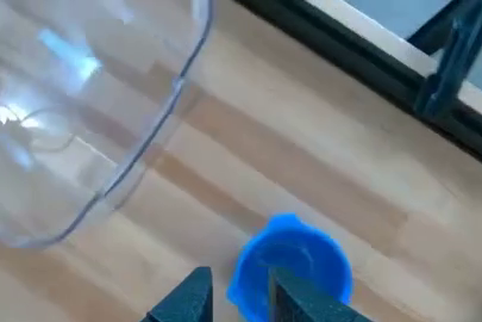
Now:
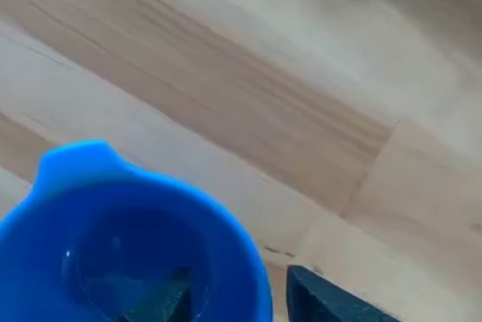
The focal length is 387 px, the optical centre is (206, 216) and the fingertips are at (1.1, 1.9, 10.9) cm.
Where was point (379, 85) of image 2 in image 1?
[403, 192]
